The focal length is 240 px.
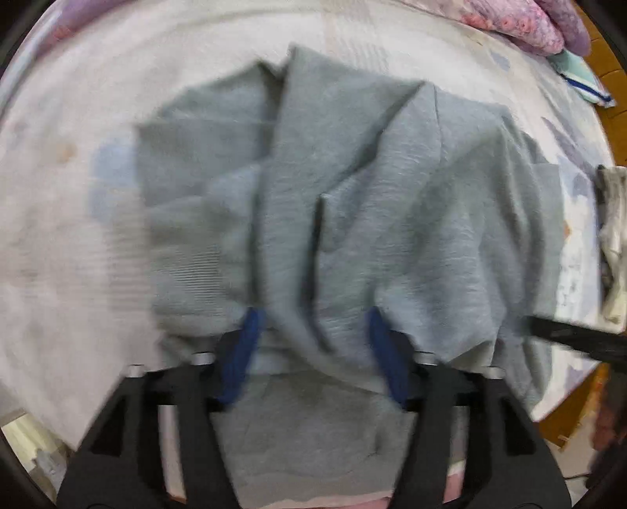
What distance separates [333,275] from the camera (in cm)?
14.1

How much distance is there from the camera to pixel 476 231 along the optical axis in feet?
0.554

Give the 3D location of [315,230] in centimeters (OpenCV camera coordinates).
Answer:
(0.1, -1.4, 15.3)

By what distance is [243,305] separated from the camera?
15.8 cm

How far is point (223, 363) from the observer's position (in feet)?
0.240

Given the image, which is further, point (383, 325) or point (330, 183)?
point (330, 183)

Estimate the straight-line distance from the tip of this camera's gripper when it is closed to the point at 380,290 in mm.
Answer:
48

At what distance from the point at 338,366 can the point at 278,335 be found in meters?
0.046

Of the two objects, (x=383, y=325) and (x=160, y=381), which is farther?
(x=383, y=325)

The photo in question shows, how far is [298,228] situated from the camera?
0.151 meters

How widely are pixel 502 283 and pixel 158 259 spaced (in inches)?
11.93

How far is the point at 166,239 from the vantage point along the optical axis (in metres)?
0.157

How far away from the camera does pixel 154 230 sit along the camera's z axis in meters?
0.159

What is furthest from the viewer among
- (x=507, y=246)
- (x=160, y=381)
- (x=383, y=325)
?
(x=507, y=246)

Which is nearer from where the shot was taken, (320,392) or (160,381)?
(160,381)

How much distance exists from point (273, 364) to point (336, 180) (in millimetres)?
137

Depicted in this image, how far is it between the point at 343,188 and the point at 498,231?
16.0cm

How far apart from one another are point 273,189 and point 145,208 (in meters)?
0.114

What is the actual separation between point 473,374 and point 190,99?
27.1cm

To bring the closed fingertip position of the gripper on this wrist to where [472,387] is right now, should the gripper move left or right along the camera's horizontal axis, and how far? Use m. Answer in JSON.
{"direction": "right", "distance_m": 0.056}

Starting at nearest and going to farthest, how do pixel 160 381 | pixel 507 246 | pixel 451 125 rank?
pixel 160 381 < pixel 451 125 < pixel 507 246

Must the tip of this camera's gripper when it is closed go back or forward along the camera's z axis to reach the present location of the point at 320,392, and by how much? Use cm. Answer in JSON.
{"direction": "forward", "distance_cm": 3.1}

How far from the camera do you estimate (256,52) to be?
17.7cm

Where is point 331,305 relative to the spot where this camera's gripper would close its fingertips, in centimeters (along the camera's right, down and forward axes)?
(1.1, -0.3, 1.2)

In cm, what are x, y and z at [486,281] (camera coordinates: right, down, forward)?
(15.6, 2.7, 17.5)

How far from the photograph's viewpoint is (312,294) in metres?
0.151

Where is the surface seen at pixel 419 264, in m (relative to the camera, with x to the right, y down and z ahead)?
(0.070, 0.008, 0.150)
